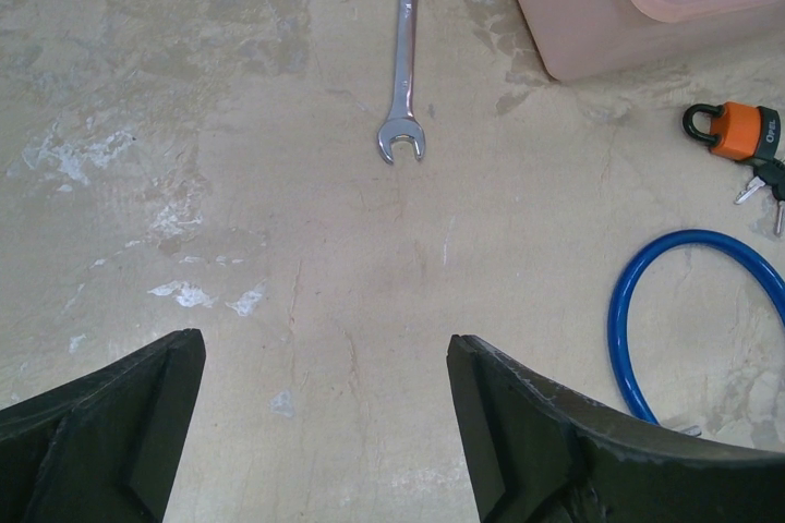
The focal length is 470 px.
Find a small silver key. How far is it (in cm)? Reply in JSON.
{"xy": [758, 184], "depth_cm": 38.8}
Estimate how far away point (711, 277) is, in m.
0.370
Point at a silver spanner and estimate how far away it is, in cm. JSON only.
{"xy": [401, 130], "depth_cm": 33.9}
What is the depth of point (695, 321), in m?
0.363
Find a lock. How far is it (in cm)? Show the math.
Pixel: (741, 136)
Edges: (726, 157), (735, 103)
Span in the image = √((735 − 726)² + (157 − 103)²) = 55 px
Physical span ≈ 4.4 cm
Distance = focal length × physical span ÷ span in the image = 470 × 4.4 ÷ 55 = 37.6 cm
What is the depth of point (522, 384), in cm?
9.8
